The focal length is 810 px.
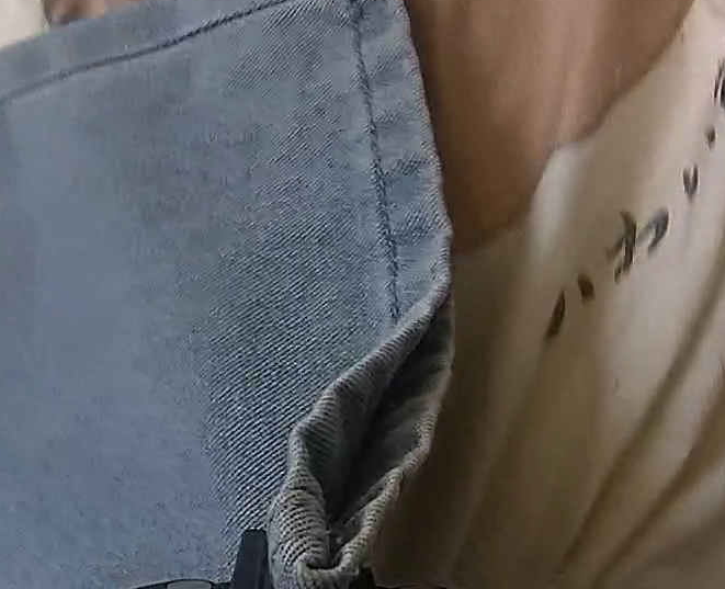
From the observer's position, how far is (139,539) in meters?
0.150

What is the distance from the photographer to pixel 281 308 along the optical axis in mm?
153

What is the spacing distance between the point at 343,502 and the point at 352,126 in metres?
0.075

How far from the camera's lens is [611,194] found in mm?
166

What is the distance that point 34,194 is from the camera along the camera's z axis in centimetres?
17.3

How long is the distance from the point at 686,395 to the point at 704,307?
0.73 inches

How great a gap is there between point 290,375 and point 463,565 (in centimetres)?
5.5

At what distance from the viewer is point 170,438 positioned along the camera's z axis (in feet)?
0.503

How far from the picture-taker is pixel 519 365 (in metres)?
0.164

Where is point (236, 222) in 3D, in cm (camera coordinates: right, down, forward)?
(-2.5, -1.5, 16.0)

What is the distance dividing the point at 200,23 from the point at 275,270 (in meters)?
0.062

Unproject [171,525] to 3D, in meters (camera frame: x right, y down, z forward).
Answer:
(-0.037, 0.045, 0.149)

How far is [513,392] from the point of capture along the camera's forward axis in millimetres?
164

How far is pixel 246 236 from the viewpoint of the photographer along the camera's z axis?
0.158 meters

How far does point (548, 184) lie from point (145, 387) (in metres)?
0.095

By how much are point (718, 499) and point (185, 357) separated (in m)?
0.115

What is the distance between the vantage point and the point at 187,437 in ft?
0.500

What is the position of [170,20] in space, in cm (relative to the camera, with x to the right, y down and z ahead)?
(-4.3, -6.4, 17.3)
